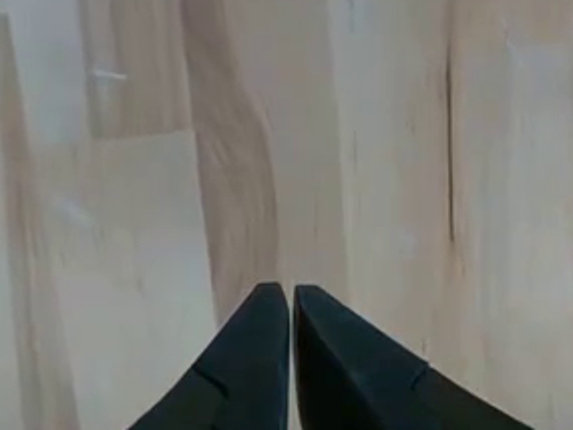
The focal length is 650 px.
For the log: distance between the point at (77, 244) and the point at (276, 296) (millimetres)? Answer in JSON. Answer: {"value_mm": 92}
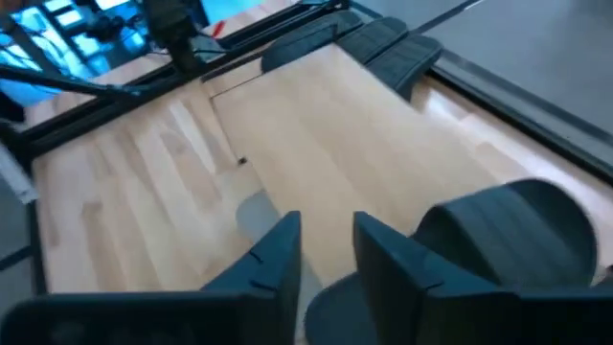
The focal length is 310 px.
For the log: distance between the point at (319, 116) and the point at (333, 42) (millimetres)? Answer in JSON. Answer: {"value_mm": 311}
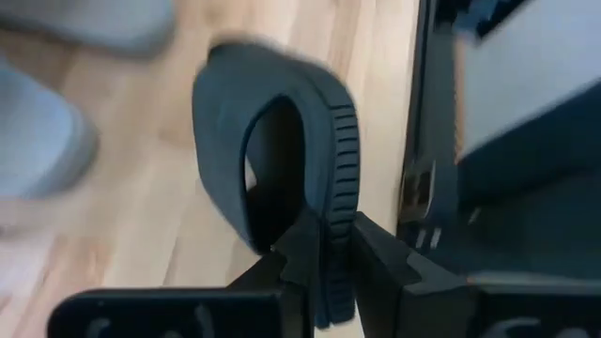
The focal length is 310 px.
For the log: distance between the point at (139, 238) and the point at (13, 237) (millimetres)? Answer in JSON. Answer: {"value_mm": 86}
